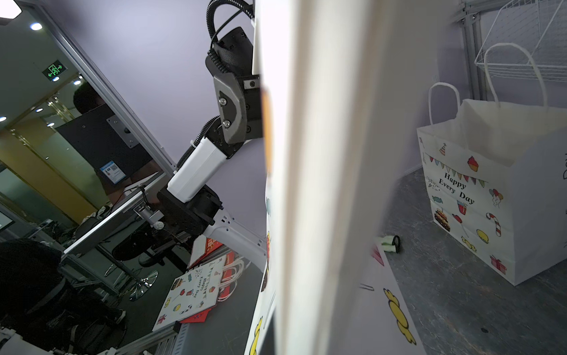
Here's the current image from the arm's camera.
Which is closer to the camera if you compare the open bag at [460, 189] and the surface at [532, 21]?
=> the open bag at [460, 189]
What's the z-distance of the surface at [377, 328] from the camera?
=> approximately 7.2 centimetres
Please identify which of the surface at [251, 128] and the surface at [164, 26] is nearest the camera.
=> the surface at [251, 128]
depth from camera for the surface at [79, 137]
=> approximately 74.7 centimetres
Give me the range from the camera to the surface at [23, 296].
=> approximately 185.9 centimetres
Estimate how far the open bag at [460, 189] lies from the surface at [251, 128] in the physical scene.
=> approximately 42.5 centimetres
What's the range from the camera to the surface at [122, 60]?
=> approximately 65.7 centimetres
